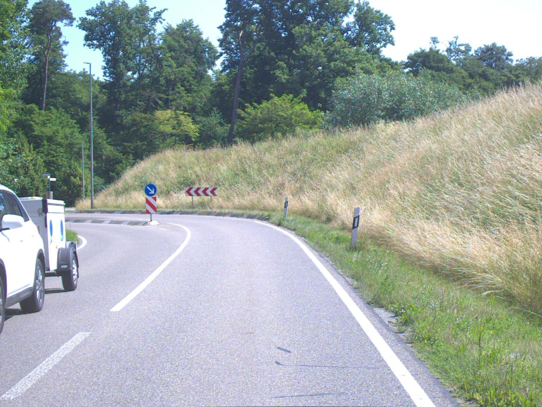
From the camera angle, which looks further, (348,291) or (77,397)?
(348,291)

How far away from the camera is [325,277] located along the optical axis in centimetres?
1874

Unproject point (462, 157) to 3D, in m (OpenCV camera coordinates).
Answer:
(5.50, -1.31, 33.12)

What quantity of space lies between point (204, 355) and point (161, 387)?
5.00ft

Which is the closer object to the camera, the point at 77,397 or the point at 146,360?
the point at 77,397

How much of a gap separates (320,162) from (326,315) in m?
49.9

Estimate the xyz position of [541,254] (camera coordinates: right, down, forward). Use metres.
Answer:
(3.33, 0.62, 14.27)

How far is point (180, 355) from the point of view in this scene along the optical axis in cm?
1042

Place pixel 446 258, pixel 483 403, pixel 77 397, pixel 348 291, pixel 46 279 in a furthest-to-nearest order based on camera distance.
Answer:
pixel 446 258
pixel 348 291
pixel 46 279
pixel 77 397
pixel 483 403

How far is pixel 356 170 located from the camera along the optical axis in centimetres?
5408

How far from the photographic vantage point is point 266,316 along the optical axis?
43.6 feet

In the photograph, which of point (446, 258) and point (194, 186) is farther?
point (194, 186)

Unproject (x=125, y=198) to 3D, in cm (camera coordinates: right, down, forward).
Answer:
(-1000, -33, 8015)

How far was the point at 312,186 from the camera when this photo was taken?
192ft

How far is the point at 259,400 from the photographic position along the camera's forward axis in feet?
26.8

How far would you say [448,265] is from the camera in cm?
1937

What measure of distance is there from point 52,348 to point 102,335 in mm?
872

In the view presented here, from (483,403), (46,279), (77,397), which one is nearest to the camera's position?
(483,403)

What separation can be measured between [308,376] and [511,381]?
167cm

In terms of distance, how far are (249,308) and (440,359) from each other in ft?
15.5

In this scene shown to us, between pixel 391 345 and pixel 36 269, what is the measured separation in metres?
4.73

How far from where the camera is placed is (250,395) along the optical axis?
837 centimetres

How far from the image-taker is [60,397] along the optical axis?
841 cm
